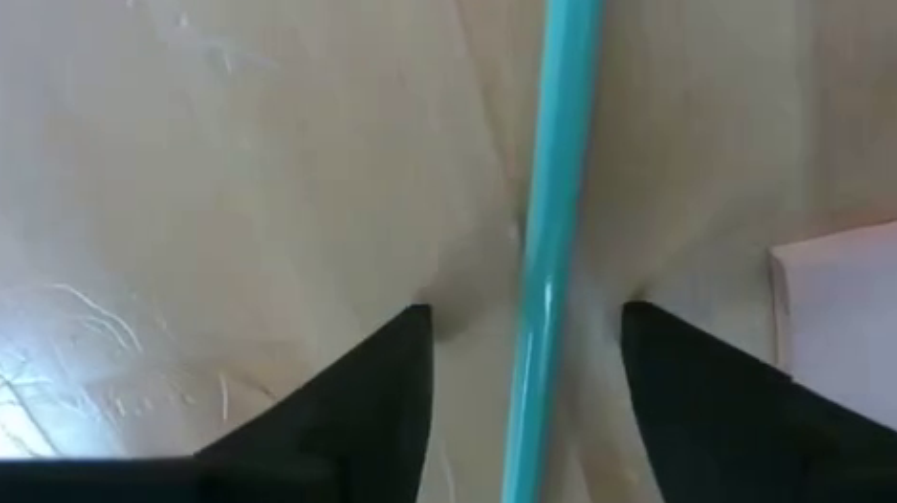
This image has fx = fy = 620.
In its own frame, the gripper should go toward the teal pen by 0.2 cm to the right and 5.4 cm up.
